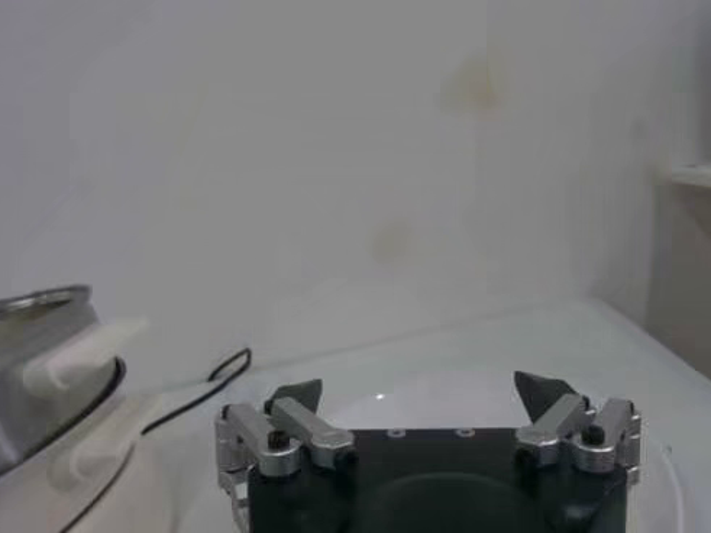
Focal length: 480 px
<question>Camera-to-spot at pixel [235, 293] range? Roughly is fine.</question>
<answer>70 cm</answer>
<question>Which is nearest the camera out of the steamer at pixel [3, 377] and the spot at pixel [411, 255]?</question>
<answer>the steamer at pixel [3, 377]</answer>
<question>need distance the spot at pixel [411, 255] to the steamer at pixel [3, 377]
Roughly is fine.</question>
<answer>48 cm</answer>
<question>Compute the depth of the spot at pixel [194, 245] in camera coordinates. Roughly is fine.</question>
<answer>69 cm</answer>
<question>Relative to the camera, is the spot at pixel [649, 400] farther off than the spot at pixel [223, 220]? Write 1 for yes and 0 for no.</question>
<answer>0</answer>
<question>Could you estimate how far the spot at pixel [196, 107] is from the camera? Roughly is fine.</question>
<answer>64 cm</answer>
<question>Not the pixel distance, the real one: how far is the spot at pixel [167, 58] from the spot at pixel [649, 400]? Roughly is fine.</question>
<answer>67 cm</answer>
